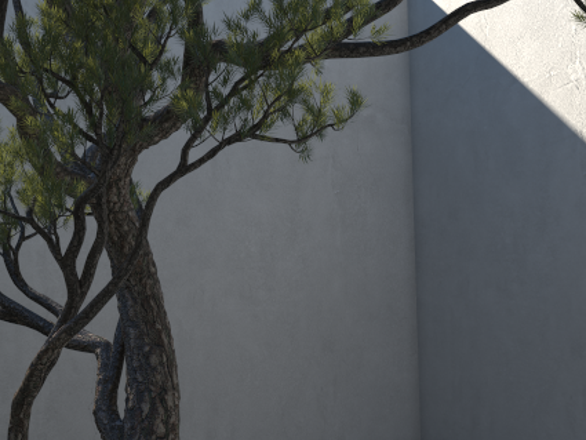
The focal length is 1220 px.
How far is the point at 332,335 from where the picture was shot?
6.91 m

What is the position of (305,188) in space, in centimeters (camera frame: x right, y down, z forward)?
(7, -18, 685)

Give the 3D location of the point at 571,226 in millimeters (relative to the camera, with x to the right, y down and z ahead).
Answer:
(1366, 38, 6206)

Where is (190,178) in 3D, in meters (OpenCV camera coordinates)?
(-0.54, -0.22, 6.47)

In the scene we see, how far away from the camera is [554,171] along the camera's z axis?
6300mm

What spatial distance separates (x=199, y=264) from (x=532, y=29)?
82.3 inches

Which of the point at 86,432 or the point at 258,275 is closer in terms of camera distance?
the point at 86,432

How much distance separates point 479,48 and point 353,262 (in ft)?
4.44

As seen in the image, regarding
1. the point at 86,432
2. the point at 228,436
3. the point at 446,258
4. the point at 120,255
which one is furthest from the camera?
the point at 446,258

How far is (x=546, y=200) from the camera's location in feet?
20.8

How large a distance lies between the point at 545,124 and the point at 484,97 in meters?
0.48

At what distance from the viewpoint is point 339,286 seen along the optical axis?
695cm

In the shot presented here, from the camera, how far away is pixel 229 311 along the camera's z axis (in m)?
6.56

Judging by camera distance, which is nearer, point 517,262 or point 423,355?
point 517,262

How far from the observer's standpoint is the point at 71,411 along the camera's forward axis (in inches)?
238

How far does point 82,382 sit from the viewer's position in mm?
6080

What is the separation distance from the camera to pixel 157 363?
10.1 ft

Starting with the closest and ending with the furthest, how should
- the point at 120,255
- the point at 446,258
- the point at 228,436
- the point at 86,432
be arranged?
the point at 120,255 < the point at 86,432 < the point at 228,436 < the point at 446,258

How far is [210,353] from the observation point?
6.48 meters

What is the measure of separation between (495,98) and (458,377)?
1.55 metres

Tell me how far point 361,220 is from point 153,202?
4628mm

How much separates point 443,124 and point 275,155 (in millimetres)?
991
